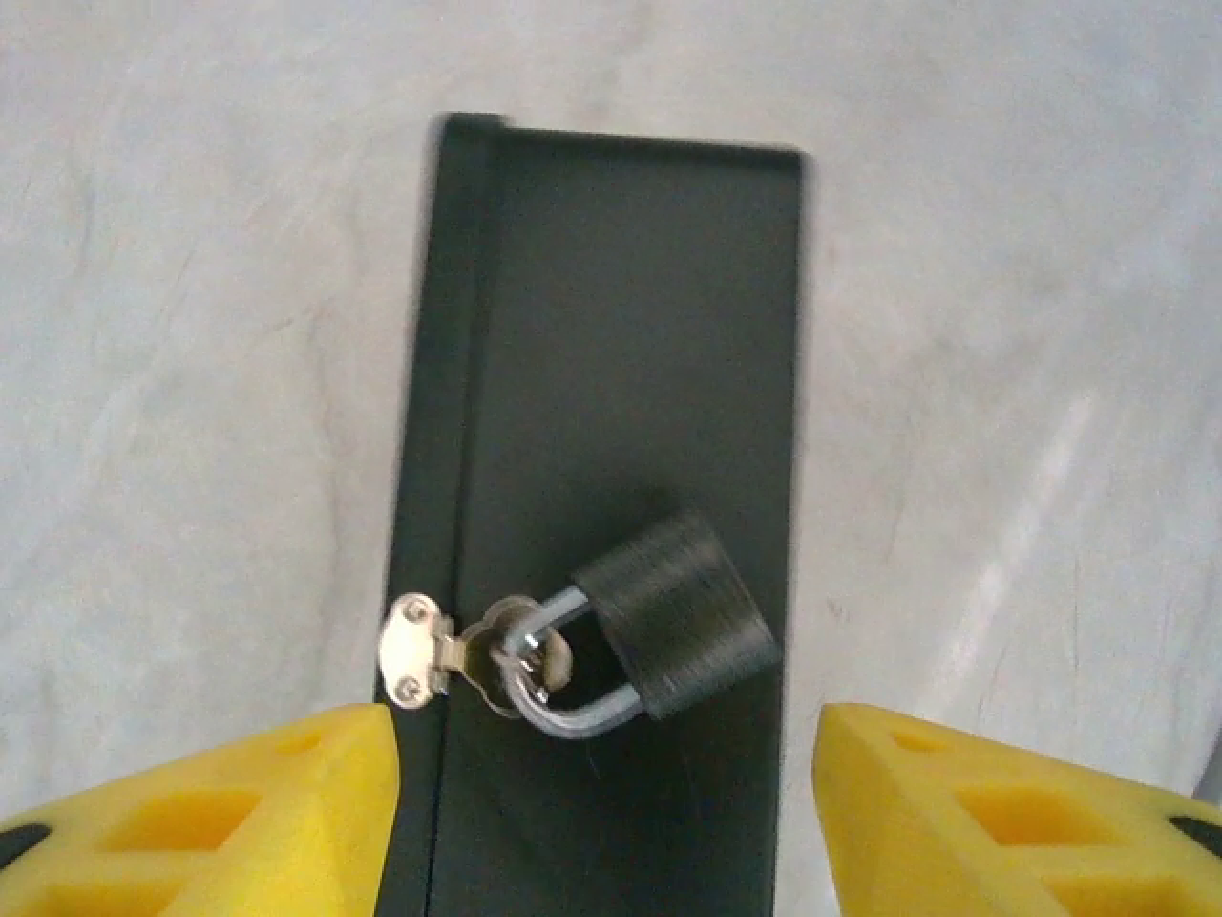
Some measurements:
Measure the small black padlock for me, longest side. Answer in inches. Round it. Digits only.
2
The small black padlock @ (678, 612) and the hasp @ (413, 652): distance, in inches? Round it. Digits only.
2
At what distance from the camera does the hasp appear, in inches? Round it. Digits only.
6
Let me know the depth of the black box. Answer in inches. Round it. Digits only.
6
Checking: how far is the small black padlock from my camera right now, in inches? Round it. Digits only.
6
